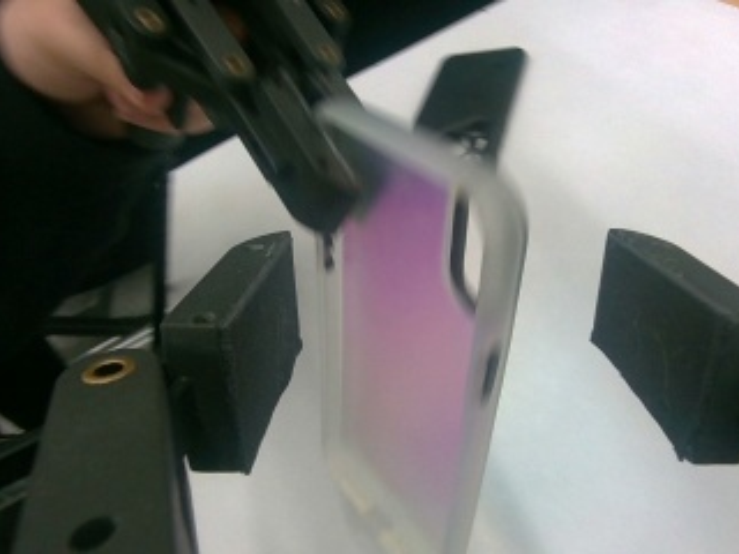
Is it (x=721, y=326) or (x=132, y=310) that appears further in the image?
(x=132, y=310)

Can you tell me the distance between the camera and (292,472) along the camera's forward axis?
0.263 metres

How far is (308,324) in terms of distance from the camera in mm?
324

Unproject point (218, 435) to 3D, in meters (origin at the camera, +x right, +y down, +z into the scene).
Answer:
(-0.022, 0.024, 0.077)

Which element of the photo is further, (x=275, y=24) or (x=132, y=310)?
(x=132, y=310)

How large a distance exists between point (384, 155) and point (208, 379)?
77 mm

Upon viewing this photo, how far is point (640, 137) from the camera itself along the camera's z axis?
319 millimetres

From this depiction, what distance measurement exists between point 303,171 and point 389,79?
381mm

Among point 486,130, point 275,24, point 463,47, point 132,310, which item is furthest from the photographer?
point 132,310

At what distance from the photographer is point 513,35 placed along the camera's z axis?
44.9cm

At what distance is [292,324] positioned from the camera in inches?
3.90

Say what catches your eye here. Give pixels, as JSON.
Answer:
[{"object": "case", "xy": [421, 347]}]

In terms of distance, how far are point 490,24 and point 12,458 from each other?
20.26 inches

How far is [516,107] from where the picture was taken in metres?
0.385

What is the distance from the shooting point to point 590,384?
0.763 feet

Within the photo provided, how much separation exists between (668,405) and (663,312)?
16mm

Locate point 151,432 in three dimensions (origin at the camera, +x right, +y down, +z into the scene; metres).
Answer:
(-0.025, 0.018, 0.061)

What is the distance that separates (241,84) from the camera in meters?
0.134
